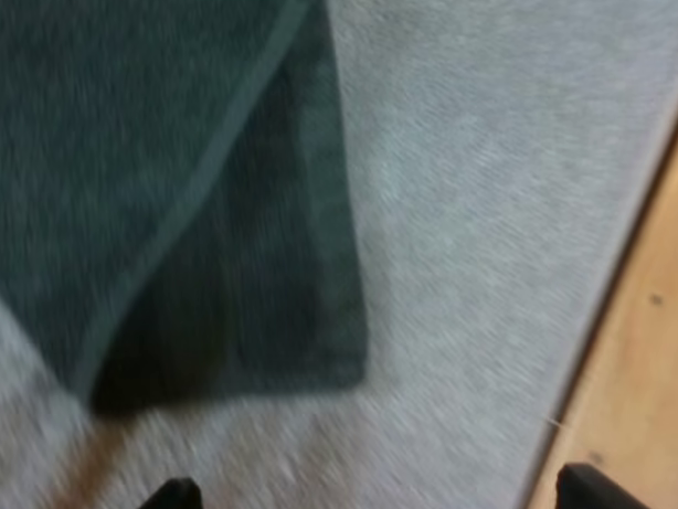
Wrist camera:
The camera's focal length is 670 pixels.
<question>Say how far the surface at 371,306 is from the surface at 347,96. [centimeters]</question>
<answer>Roughly 7.9 centimeters</answer>
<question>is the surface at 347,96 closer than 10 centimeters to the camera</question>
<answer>Nope</answer>
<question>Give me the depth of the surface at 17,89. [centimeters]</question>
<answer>Roughly 23.2 centimeters</answer>
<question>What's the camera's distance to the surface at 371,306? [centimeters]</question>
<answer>Roughly 24.7 centimeters</answer>
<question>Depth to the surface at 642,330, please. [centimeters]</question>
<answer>Roughly 26.5 centimeters</answer>
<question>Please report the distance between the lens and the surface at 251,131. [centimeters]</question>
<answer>Roughly 24.5 centimeters</answer>
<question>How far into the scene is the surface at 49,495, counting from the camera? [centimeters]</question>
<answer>Roughly 22.5 centimeters</answer>
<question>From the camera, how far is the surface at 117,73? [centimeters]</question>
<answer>Roughly 23.9 centimeters</answer>
